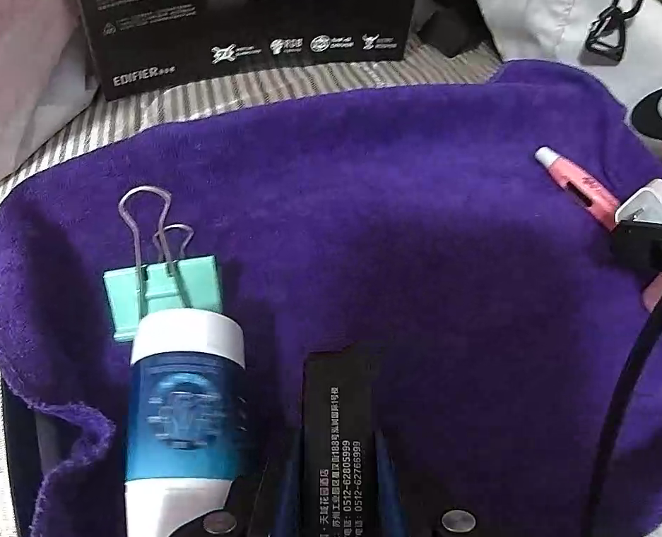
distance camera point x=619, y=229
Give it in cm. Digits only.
14.3
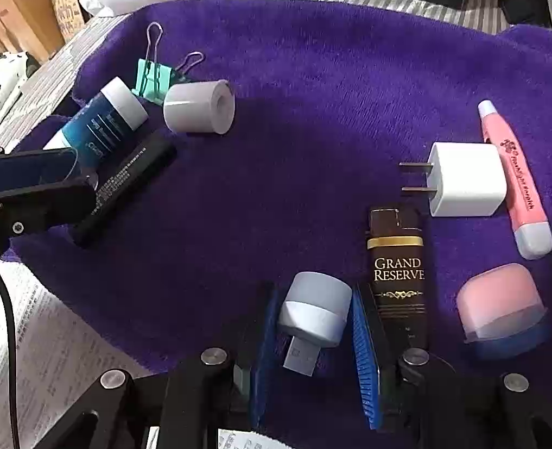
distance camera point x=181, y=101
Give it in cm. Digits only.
16.4
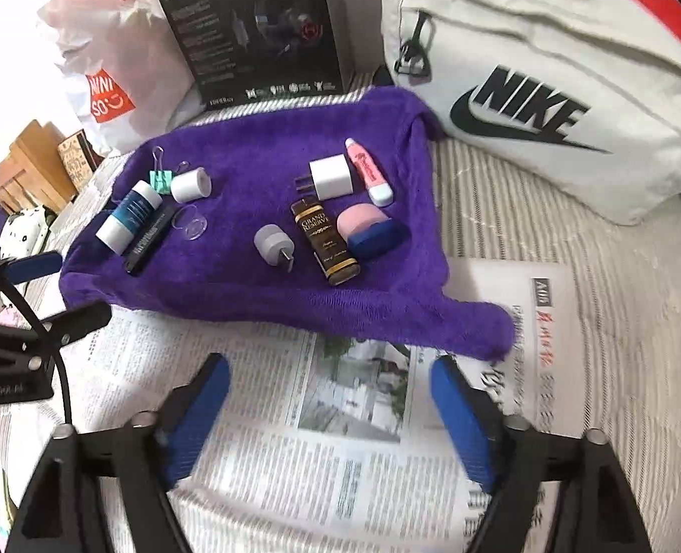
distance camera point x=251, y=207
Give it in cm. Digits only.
25.5
